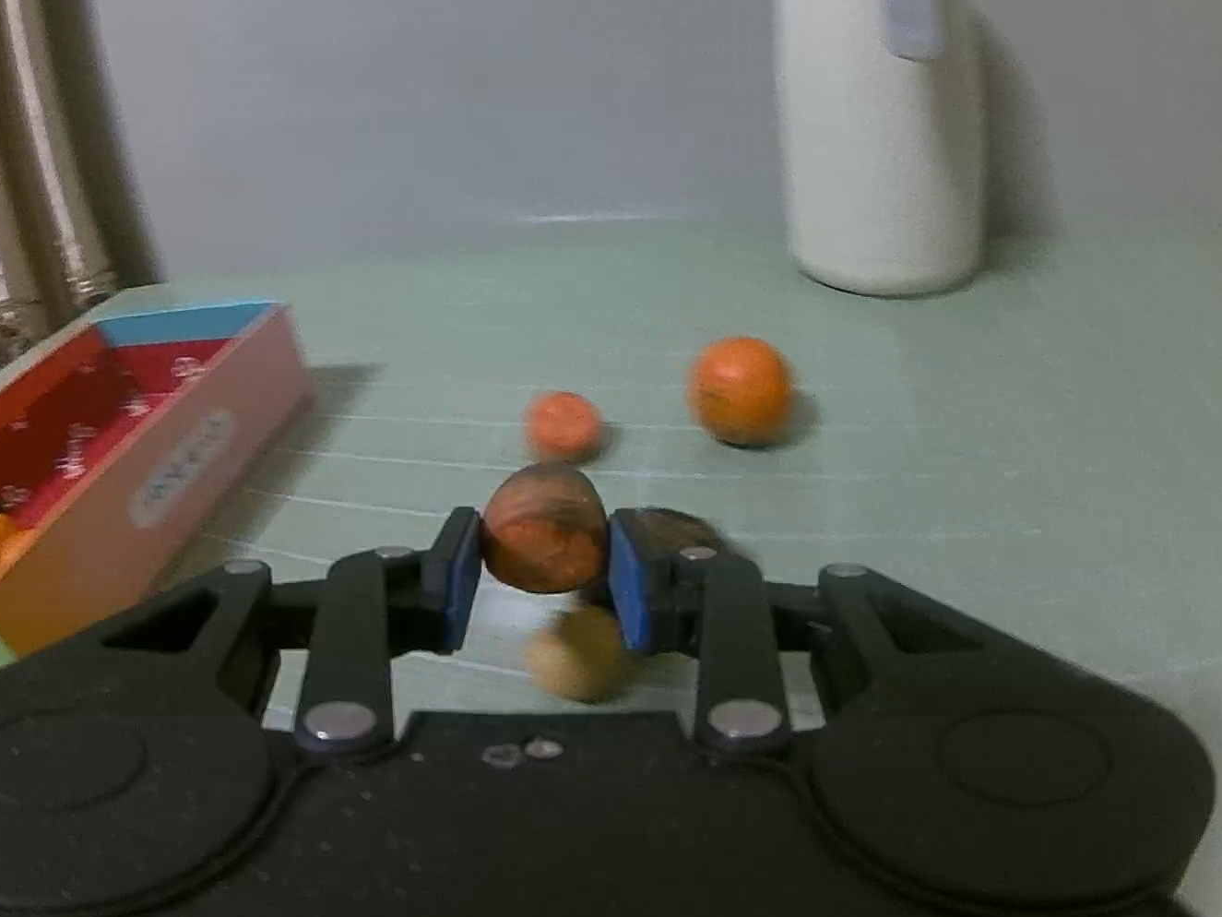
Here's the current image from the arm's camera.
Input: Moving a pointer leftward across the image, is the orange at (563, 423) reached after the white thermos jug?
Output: yes
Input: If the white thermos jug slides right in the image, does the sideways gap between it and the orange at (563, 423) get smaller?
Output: no
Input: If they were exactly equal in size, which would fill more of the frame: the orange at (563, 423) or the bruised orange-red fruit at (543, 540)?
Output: the bruised orange-red fruit
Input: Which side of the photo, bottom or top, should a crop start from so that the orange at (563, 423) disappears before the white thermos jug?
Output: bottom
